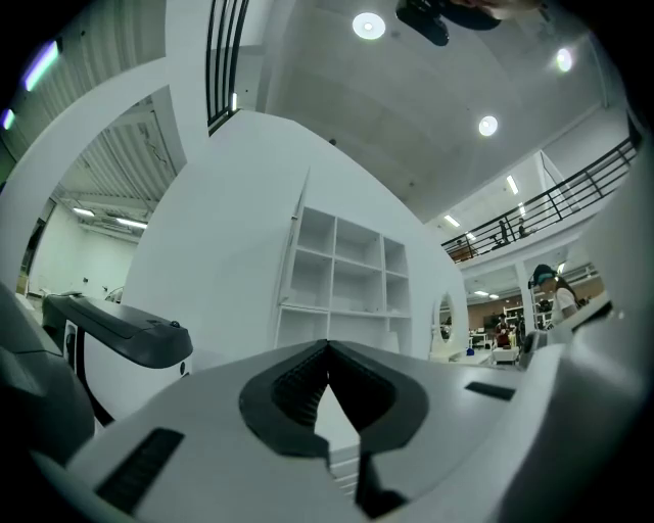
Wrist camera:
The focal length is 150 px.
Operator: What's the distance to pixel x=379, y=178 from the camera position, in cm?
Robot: 510.4 centimeters.
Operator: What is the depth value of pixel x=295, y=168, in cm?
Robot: 143.2 centimeters.
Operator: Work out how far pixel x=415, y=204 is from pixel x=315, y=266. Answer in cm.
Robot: 657.5 centimeters.
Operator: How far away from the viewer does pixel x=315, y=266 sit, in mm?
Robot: 1085 millimeters.
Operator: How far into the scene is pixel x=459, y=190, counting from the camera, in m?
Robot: 4.449 meters.
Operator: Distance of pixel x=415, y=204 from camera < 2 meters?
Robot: No.
